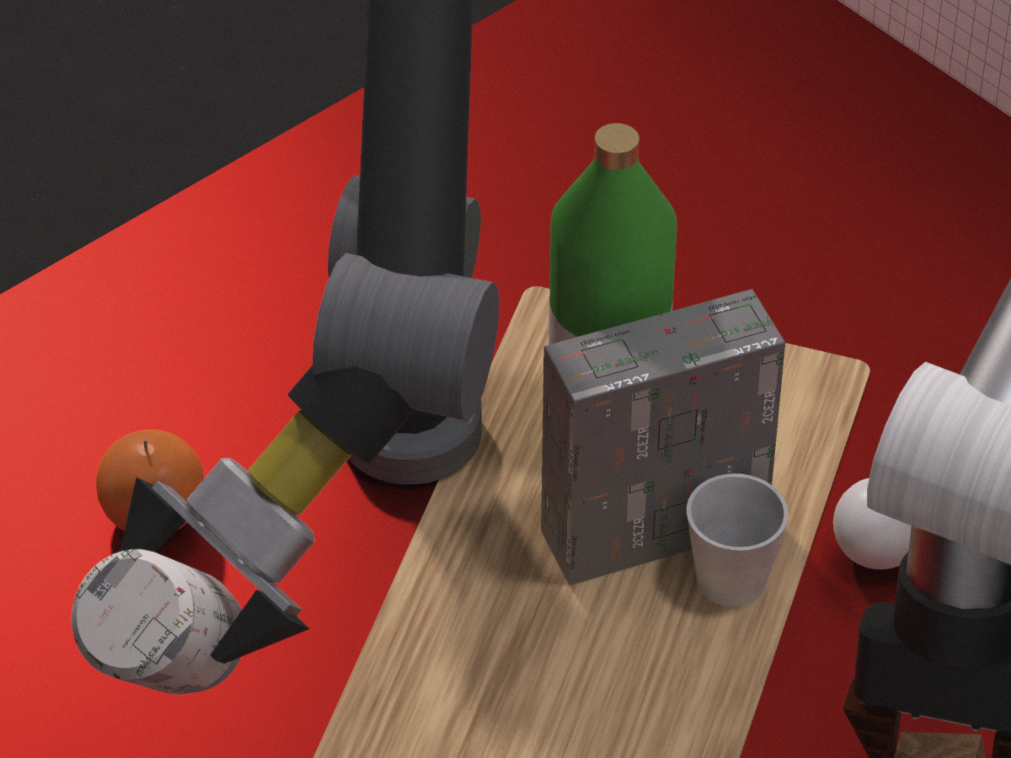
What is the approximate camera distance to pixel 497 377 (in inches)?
95.83

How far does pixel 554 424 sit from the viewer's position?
2212 millimetres

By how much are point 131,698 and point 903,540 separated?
1.828ft

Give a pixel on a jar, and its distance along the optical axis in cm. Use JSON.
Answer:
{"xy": [153, 622], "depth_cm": 179.4}

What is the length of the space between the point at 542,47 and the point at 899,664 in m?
1.062

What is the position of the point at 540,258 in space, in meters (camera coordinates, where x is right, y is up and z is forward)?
(0.028, 0.096, 2.526)

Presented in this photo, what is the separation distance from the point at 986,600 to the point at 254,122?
2179mm

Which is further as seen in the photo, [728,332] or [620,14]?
[620,14]

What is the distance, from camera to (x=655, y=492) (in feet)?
7.389

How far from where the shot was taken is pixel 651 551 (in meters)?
2.299

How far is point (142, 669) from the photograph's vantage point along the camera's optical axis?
1.793m

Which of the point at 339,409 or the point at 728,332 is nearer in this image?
the point at 339,409

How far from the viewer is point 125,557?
1.808 meters

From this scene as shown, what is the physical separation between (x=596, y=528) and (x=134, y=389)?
399mm

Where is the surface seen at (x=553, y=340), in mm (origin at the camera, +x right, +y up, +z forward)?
(35, 27, 2280)

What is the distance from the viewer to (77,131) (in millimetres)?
3750

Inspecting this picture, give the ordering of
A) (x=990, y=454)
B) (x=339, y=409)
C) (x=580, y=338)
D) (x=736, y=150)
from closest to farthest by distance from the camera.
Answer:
(x=990, y=454)
(x=339, y=409)
(x=580, y=338)
(x=736, y=150)

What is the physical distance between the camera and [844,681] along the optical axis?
2.235 m
